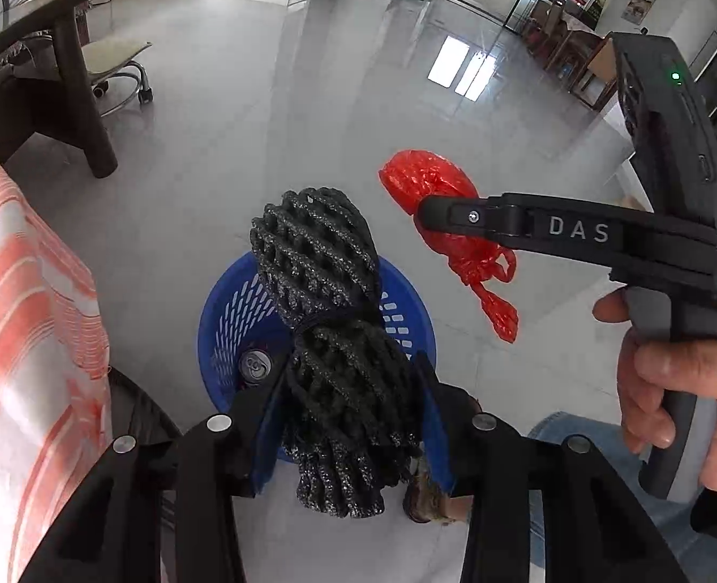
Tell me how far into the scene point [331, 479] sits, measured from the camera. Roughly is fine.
Approx. 9 centimetres.
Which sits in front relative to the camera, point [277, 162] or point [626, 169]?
Point [277, 162].
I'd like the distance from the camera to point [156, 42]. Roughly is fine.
Approx. 94 centimetres.
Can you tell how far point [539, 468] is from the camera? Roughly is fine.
Approx. 6 centimetres.
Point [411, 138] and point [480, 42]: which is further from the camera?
Point [480, 42].
